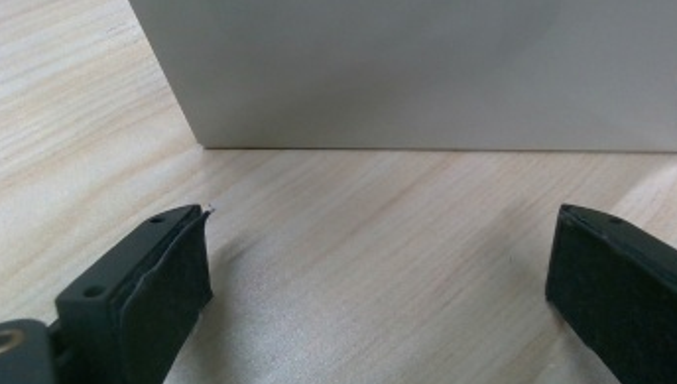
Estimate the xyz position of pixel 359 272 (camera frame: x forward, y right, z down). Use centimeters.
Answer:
(11.1, 0.5, 2.1)

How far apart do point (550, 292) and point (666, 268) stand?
42 millimetres

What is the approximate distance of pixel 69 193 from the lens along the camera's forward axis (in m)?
0.122

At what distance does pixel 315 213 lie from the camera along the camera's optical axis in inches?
4.71

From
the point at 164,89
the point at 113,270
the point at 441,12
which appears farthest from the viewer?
the point at 164,89

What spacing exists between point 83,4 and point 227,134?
0.092 m

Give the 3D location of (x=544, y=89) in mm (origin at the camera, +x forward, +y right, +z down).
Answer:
(110, 53, -26)

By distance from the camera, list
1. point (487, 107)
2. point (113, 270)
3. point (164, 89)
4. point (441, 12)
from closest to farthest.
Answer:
point (113, 270)
point (441, 12)
point (487, 107)
point (164, 89)

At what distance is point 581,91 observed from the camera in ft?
0.362

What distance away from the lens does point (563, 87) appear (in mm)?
109

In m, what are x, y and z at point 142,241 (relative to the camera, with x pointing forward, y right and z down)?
(0.074, -0.034, 0.009)

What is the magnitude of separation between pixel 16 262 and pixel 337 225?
0.086m

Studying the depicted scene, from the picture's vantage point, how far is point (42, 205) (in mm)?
120

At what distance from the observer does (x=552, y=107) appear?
0.115 metres

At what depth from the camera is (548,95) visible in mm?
112

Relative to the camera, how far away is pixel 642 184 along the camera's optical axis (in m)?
0.125

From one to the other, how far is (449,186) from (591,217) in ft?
0.146

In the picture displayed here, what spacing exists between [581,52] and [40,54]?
6.66 inches

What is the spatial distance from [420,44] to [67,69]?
0.121 m

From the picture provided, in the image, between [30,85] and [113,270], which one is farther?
[30,85]

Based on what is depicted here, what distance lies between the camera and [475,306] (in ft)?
0.352

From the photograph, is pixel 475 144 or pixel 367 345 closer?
pixel 367 345
